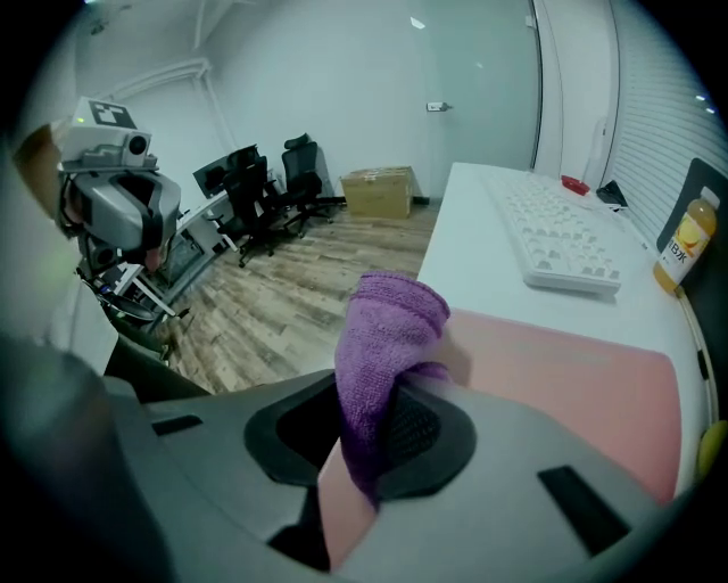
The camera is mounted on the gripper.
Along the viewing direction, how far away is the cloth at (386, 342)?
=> It's 8 cm away.
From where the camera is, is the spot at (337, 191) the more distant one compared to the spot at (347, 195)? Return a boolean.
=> true
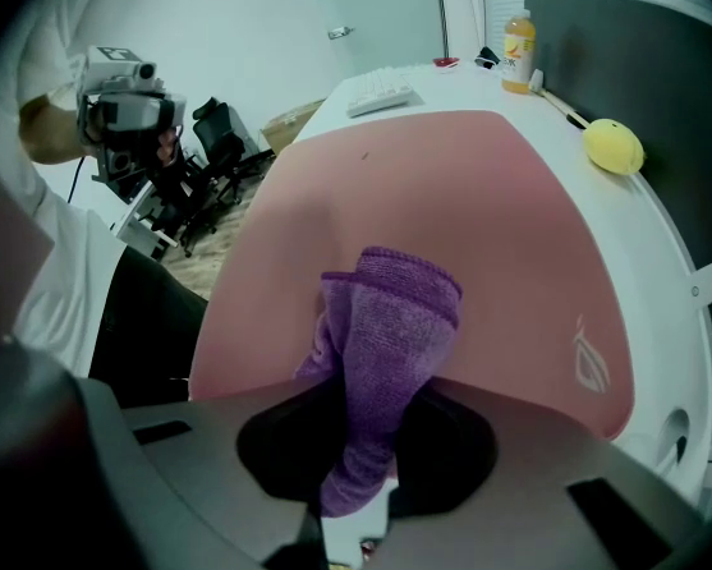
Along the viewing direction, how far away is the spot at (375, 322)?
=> It's 8 cm away.
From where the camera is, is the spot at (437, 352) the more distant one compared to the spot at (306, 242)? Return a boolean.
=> false
